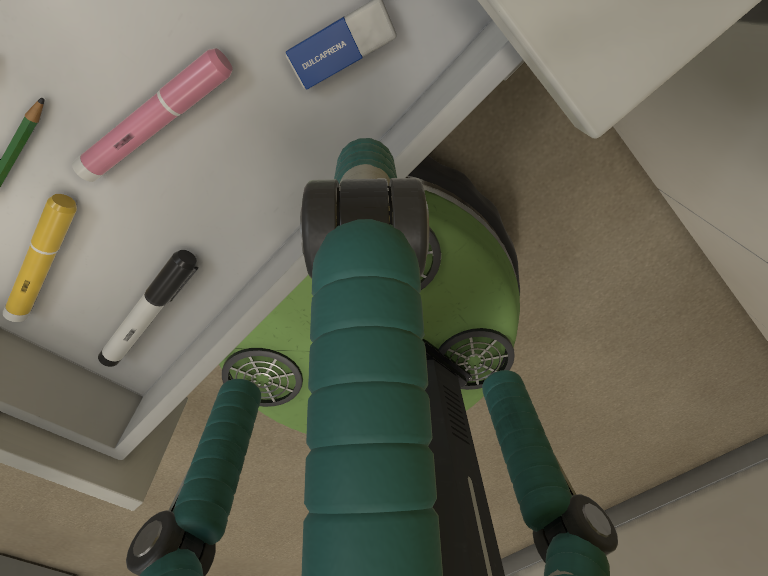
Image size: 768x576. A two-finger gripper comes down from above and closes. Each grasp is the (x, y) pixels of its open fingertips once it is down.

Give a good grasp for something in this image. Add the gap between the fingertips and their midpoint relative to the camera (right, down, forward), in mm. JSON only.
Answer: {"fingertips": [[127, 88], [176, 143]], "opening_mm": 38, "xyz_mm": [-144, -107, 273]}

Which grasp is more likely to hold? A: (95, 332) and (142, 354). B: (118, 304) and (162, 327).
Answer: B

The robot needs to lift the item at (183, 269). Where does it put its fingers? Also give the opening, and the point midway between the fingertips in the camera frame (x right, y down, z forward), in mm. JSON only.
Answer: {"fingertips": [[124, 294], [170, 320]], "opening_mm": 39, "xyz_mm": [-191, 16, 354]}

